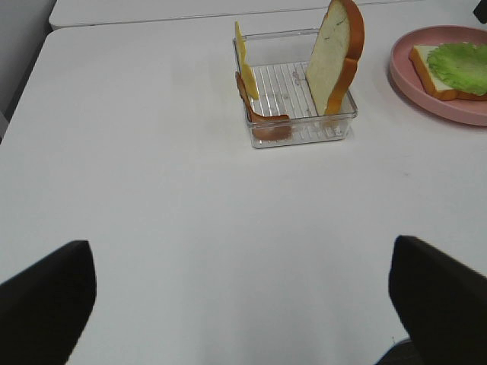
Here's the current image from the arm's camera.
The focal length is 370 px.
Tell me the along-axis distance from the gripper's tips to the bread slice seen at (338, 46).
14.3 inches.
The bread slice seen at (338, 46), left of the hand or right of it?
Right.
